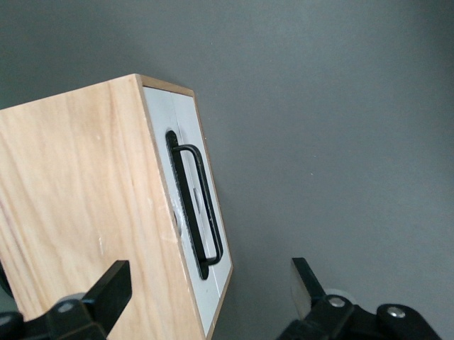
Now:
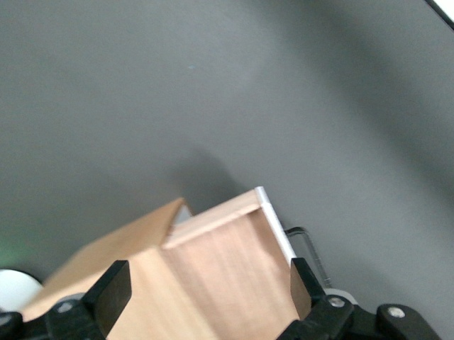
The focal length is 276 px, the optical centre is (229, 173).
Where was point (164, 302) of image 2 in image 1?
[130, 152]
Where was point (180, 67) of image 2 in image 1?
out of view
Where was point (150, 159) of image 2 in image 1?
[172, 37]
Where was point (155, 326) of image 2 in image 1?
[110, 183]
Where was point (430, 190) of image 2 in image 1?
out of view
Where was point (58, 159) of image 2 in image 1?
[75, 12]
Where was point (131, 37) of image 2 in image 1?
out of view
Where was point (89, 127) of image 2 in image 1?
out of view
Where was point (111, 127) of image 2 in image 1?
out of view
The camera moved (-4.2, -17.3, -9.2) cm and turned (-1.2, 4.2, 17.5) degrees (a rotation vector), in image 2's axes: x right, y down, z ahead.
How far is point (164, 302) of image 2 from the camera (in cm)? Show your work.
In image 1: (130, 152)
Lens distortion: small
Corrected for the turn = (130, 152) rotated by (1.2, -4.2, -17.5) degrees = (104, 180)
Disparity in y = 180 - 302 = -122 px
Pixels from centre = 180 - 173 = 7 px
Depth = (focal length · move down - pixels from centre · move ahead) / disparity = (276 · (-17.3) - 7 · (-9.2)) / (-122) = (-4774.8 - (-64.4)) / (-122) = -4710.4 / (-122) = 38.6 cm
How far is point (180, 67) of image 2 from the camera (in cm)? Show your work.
In image 1: out of view, so can't triangulate
Depth by eye ≈ 50.9 cm
